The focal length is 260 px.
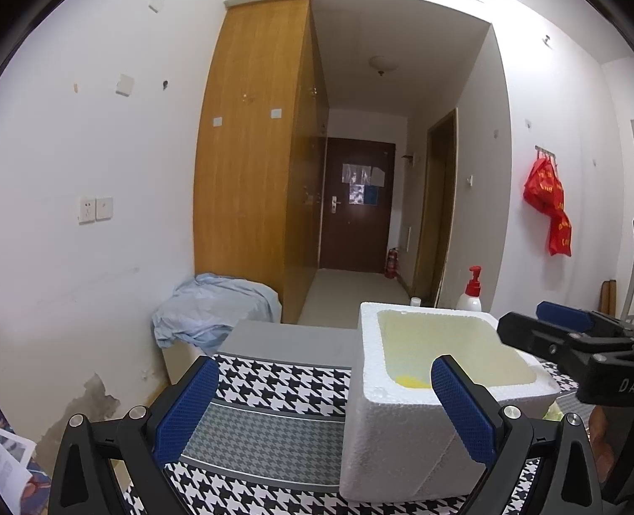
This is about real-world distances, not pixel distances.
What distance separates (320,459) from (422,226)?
9.325 ft

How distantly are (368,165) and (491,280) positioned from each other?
2.844m

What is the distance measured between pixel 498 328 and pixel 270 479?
0.267 meters

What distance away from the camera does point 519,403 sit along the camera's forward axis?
0.406ft

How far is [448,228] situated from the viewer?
2086 millimetres

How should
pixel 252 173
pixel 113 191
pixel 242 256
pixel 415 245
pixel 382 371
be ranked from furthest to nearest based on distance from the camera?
pixel 415 245, pixel 242 256, pixel 252 173, pixel 113 191, pixel 382 371

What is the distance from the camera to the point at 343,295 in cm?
293.7

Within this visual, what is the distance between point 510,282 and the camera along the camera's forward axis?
4.059ft

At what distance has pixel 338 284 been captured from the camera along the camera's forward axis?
10.894 ft

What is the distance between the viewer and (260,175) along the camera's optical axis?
1.373 metres

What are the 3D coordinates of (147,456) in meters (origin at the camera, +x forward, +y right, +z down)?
(0.042, -0.047, 0.052)

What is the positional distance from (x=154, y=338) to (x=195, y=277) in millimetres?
502

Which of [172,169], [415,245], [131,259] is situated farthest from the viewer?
[415,245]

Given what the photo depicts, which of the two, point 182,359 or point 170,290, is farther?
point 170,290

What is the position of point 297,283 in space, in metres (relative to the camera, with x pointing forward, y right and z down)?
(2.037, -0.153, 0.209)

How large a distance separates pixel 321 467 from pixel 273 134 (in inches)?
57.47

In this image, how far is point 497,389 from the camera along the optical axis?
0.137 meters

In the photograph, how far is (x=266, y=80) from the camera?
1.246 m

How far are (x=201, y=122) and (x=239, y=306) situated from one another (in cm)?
113.8

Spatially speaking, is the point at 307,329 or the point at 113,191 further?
the point at 113,191

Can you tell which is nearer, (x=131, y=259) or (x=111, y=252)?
(x=111, y=252)

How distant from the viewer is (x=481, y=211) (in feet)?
4.913

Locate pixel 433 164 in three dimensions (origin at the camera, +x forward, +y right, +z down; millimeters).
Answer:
(2545, 1281, -1065)
